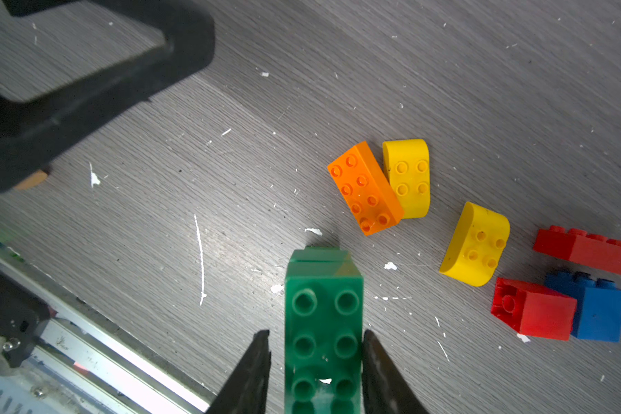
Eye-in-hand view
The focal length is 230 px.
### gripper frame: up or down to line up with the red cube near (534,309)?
Down.

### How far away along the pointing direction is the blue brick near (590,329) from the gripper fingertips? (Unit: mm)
About 58 mm.

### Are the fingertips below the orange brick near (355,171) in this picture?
Yes.

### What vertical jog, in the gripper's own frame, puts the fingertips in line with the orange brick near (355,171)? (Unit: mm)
Up: 33 mm.

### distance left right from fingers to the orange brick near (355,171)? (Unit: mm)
Right: 26 mm.

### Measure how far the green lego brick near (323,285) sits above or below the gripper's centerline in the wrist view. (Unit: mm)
Up: 24 mm.

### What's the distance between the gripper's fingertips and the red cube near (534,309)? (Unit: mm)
About 184 mm.

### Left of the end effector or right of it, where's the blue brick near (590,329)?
Right.

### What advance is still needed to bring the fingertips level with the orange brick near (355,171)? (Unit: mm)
About 108 mm.

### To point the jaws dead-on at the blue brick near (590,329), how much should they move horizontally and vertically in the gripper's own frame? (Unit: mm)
Right: 205 mm, down: 67 mm.

